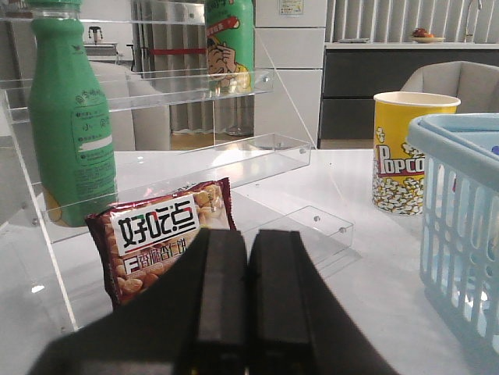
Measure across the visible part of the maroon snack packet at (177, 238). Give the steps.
Real span ≈ 13.2 cm
Edge pixels: (102, 260), (233, 222)
Span in pixels = √((233 - 102)² + (260 - 222)²) = 136 px
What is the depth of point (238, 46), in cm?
50.8
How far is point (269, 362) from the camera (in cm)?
6.9
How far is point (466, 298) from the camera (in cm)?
34.1
